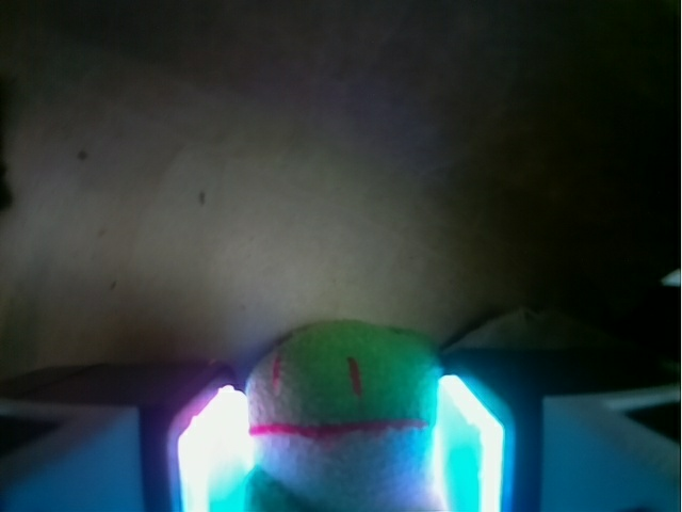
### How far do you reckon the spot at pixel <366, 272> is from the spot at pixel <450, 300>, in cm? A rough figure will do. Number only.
2

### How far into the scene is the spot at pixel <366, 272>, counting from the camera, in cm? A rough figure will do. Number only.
8

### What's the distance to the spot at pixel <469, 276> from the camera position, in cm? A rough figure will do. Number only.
8

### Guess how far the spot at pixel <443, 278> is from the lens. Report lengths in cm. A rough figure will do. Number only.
8

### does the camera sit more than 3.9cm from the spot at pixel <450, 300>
yep

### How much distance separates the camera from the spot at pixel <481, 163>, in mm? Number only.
78

